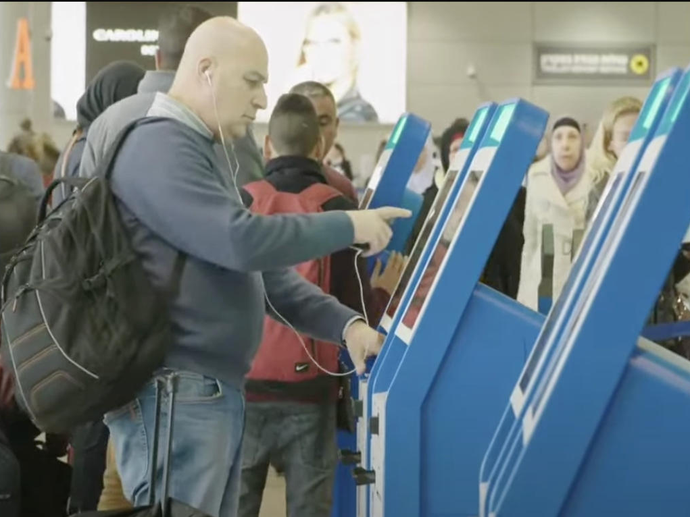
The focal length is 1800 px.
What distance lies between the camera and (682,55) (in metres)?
22.8

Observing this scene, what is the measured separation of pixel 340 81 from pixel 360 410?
19148 mm

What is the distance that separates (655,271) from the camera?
229 cm

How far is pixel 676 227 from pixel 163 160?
0.88 m

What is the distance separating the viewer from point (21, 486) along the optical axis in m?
4.21

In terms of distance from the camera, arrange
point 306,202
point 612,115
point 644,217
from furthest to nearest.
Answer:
1. point 612,115
2. point 306,202
3. point 644,217

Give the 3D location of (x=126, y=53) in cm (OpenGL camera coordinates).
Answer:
(-274, 258, -2263)

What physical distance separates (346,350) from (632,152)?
170cm

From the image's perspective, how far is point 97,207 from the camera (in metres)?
2.80

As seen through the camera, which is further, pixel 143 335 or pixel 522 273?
pixel 522 273

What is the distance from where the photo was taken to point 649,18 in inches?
898

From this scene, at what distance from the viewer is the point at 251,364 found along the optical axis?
2.97 m

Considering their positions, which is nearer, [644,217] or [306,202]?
[644,217]

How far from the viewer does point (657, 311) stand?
5.12m

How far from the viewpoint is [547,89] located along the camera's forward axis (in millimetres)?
22749

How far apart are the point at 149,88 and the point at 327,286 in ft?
2.02

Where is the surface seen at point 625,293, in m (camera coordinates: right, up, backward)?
(0.36, -0.04, -2.30)

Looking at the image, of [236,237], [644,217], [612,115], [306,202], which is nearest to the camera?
[644,217]

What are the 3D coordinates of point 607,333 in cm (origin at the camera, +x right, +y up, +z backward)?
(34, -10, -232)

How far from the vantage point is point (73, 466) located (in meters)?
4.74

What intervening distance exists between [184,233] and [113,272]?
4.9 inches

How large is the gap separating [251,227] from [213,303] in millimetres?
187

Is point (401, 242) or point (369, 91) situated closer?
point (401, 242)
